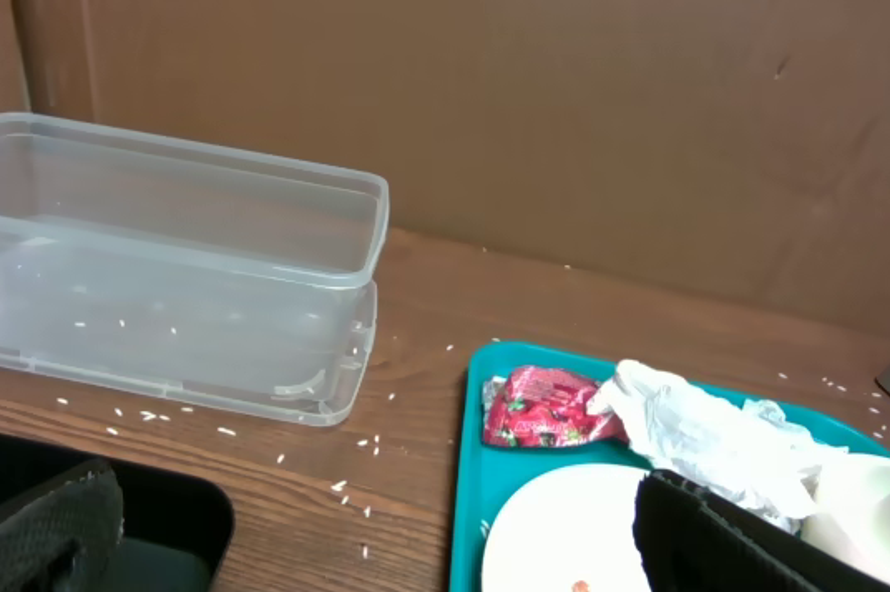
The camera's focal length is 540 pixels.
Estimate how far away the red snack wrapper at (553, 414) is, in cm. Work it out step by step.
Actual size ≈ 5.2 cm
Endpoints: (553, 368), (553, 446)
Size in pixels = 446 − 368 = 78 px
Distance = focal length × actual size ÷ size in pixels = 540 × 5.2 ÷ 78 = 36.0 cm
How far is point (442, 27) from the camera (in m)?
0.51
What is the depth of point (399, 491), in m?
0.30
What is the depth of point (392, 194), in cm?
60.7
